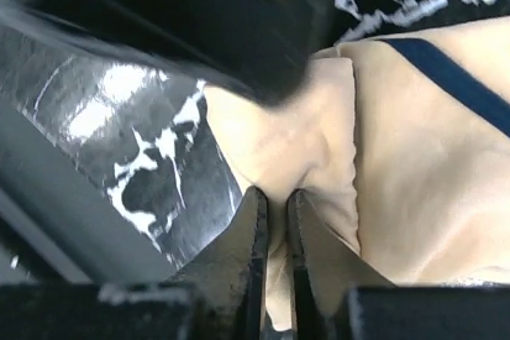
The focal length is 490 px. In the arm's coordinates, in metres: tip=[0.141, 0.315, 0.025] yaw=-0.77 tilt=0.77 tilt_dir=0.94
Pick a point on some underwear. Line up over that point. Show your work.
Underwear: at (466, 182)
Where the gripper would land: (279, 200)
Gap right in the image ≈ 0.055 m
Gap up in the image ≈ 0.006 m
Image right, in the arm's axes = (cos(yaw), sin(yaw)) = (cos(-0.77), sin(-0.77)) = (0.718, -0.696)
Image up, in the arm's axes = (-sin(yaw), cos(yaw)) = (0.696, 0.718)
Move = gap right · image right + gap up · image up = 0.055 · (0.718, -0.696) + 0.006 · (0.696, 0.718) = (0.044, -0.034) m
Goal = tip + move = (0.141, 0.315) + (0.044, -0.034) = (0.185, 0.281) m
Length of the move = √(0.044² + (-0.034)²) = 0.056 m
Already lined up (within 0.02 m)? 0.056 ≥ 0.02, so no
